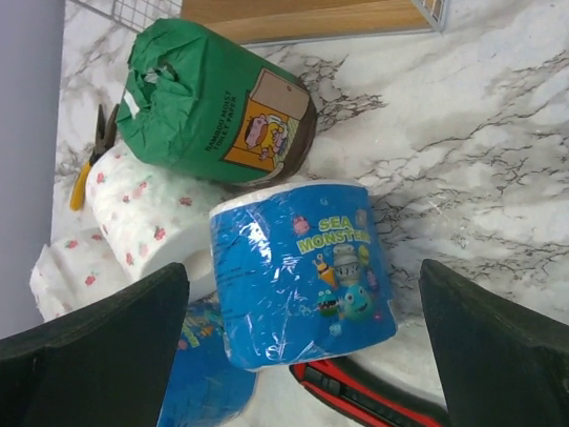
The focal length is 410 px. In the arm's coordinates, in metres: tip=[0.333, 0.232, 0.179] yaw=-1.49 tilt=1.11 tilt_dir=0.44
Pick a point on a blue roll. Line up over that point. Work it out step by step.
Blue roll: at (300, 266)
Spot straight below the gripper: (447, 267)
Gap right in the picture: about -0.050 m
Gap up in the picture: about 0.002 m
Picture right, in the arm's axes = (cos(yaw), sin(yaw)) = (cos(-1.49), sin(-1.49)) = (0.081, -0.997)
Picture up, in the arm's axes = (-sin(yaw), cos(yaw)) = (0.997, 0.081)
Move = gap right * picture right + gap up * picture up = -0.050 * (0.081, -0.997) + 0.002 * (0.997, 0.081) = (-0.002, 0.050) m
Target = tip + move = (0.333, 0.232) + (-0.002, 0.050) = (0.331, 0.282) m
Distance to move = sqrt((-0.002)^2 + 0.050^2) = 0.050 m
Already lined up (within 0.02 m)? 0.050 >= 0.02, so no
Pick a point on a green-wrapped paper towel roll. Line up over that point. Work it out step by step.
Green-wrapped paper towel roll: at (209, 112)
Spot straight below the gripper: (447, 267)
Gap right in the picture: about -0.109 m
Gap up in the picture: about 0.101 m
Picture right, in the arm's axes = (cos(yaw), sin(yaw)) = (cos(-1.49), sin(-1.49)) = (0.081, -0.997)
Picture up, in the arm's axes = (-sin(yaw), cos(yaw)) = (0.997, 0.081)
Move = gap right * picture right + gap up * picture up = -0.109 * (0.081, -0.997) + 0.101 * (0.997, 0.081) = (0.092, 0.117) m
Target = tip + move = (0.333, 0.232) + (0.092, 0.117) = (0.425, 0.349) m
Distance to move = sqrt(0.092^2 + 0.117^2) = 0.149 m
Already lined up (within 0.02 m)? 0.149 >= 0.02, so no
